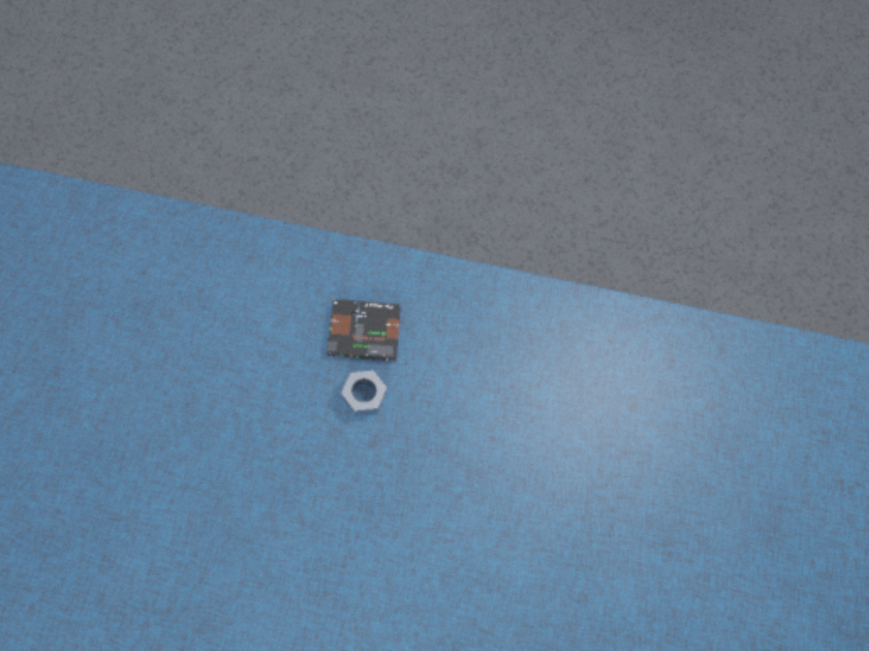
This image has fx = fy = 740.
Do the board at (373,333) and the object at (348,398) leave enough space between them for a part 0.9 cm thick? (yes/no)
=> yes
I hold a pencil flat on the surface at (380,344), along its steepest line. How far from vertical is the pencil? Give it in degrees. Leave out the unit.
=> 90
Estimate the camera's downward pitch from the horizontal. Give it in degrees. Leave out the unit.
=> 67
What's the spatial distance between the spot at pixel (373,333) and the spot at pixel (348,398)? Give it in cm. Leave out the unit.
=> 7.7
